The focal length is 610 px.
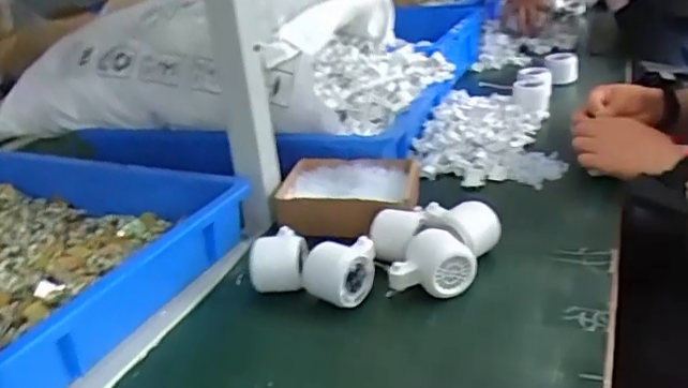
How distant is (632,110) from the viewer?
97.3cm

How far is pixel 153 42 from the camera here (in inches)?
39.67

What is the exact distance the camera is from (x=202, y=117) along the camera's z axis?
93.2cm

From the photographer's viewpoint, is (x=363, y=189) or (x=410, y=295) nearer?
(x=410, y=295)

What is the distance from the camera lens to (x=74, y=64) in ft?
3.30

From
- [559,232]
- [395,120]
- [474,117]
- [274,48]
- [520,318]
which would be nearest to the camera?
[520,318]

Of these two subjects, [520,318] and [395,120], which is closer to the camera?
[520,318]

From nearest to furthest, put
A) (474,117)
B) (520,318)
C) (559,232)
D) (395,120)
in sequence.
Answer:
(520,318) → (559,232) → (395,120) → (474,117)

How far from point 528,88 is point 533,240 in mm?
522

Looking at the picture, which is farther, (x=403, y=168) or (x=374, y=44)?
(x=374, y=44)

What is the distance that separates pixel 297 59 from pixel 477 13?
1.02 m

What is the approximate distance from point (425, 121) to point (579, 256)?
432mm

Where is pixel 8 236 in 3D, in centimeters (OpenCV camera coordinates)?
(-42.4, 5.3, 77.5)

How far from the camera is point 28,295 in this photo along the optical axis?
2.092ft

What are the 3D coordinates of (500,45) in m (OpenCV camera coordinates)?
(0.422, -0.399, 1.651)

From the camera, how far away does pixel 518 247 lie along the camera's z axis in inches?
27.86

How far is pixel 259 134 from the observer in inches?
30.58

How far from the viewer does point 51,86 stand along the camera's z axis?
1.02 meters

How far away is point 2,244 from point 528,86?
0.91 meters

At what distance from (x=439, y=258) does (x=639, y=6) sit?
1.29 m

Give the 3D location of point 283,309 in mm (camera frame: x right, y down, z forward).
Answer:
(-63, 119, 637)

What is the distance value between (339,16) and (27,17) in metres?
1.96

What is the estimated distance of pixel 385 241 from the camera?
0.69 meters
